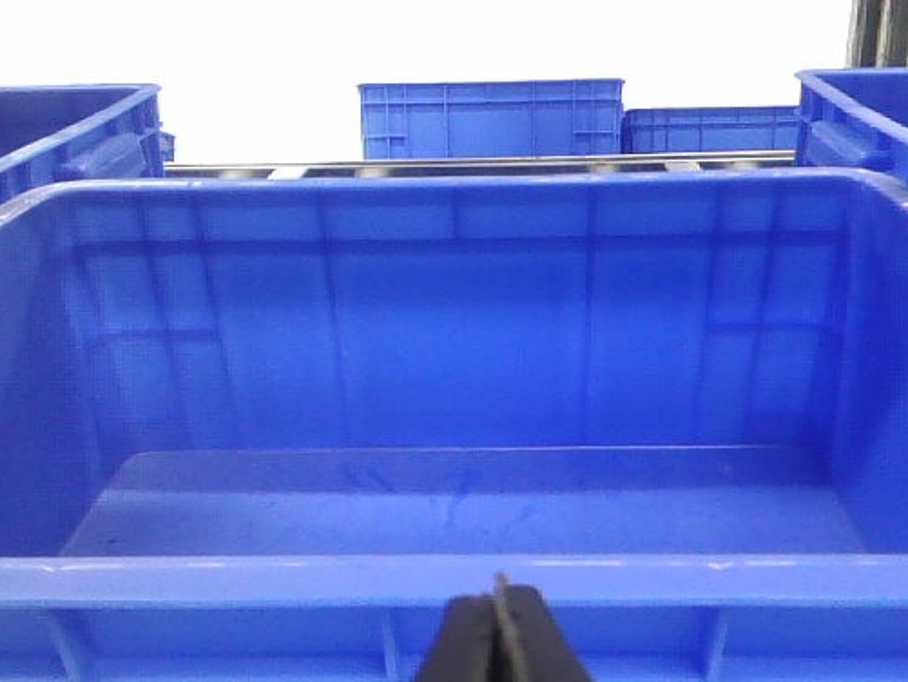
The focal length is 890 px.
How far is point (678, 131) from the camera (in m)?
1.773
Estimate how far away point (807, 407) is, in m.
0.505
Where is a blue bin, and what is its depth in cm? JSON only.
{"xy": [466, 118], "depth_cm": 145.6}
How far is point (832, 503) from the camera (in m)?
0.473
